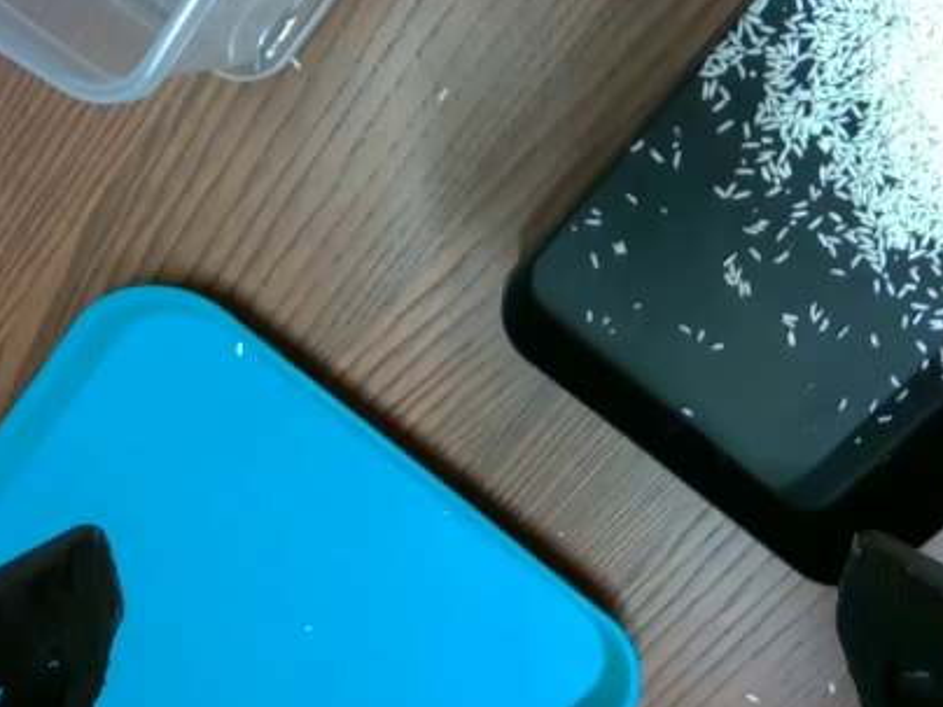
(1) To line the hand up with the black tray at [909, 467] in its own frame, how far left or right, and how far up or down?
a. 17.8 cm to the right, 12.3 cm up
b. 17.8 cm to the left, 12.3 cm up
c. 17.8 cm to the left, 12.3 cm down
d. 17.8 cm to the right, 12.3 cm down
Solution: d
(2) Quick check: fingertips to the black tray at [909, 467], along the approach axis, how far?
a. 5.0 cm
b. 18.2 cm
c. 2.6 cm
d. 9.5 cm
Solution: b
